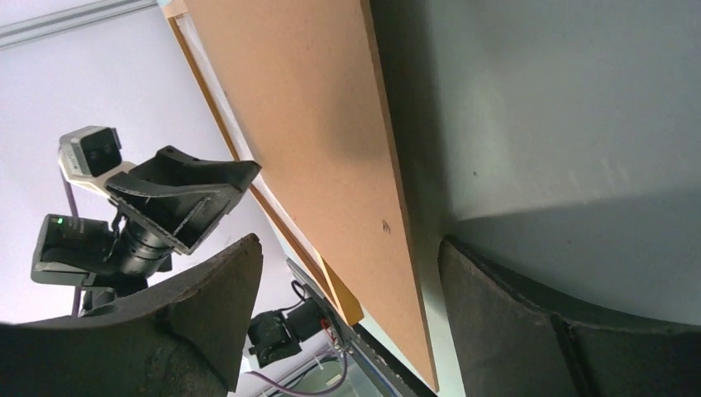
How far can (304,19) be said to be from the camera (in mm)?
142

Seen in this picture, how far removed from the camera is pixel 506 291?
3.38 inches

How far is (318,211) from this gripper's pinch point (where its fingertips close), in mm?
114

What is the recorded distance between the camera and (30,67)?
77.7 cm

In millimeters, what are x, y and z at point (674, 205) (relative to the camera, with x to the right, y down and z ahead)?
(61, 1, 66)

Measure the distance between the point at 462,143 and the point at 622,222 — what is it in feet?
0.16

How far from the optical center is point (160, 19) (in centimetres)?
86.1

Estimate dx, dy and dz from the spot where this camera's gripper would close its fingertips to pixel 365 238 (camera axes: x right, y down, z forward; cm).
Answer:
(0.8, 0.5, 4.5)

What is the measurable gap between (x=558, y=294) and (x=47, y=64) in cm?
106.5

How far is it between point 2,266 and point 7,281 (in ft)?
0.11

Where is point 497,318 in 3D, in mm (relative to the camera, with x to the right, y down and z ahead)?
(36, 30, 88)

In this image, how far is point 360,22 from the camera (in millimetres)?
107

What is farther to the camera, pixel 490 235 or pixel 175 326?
pixel 490 235

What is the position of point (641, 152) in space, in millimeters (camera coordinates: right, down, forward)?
(55, -9, 67)

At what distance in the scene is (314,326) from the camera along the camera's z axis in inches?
26.49

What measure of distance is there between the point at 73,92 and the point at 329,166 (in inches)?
35.72

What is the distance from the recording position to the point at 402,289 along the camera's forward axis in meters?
0.18

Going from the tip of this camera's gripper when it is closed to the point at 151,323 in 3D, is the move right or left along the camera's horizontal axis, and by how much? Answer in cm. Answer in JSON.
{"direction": "left", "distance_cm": 3.6}

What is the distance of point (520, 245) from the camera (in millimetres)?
110

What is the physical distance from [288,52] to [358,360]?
1.758 ft

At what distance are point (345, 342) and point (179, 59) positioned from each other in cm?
77.4

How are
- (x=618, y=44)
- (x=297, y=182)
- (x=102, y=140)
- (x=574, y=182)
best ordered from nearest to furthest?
1. (x=618, y=44)
2. (x=574, y=182)
3. (x=297, y=182)
4. (x=102, y=140)

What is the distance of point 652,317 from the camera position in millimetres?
82

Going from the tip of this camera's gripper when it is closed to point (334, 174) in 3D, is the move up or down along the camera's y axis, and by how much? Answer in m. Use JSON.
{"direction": "up", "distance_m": 0.030}

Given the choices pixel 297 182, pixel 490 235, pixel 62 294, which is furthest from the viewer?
pixel 62 294

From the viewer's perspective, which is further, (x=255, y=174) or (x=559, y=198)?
(x=255, y=174)
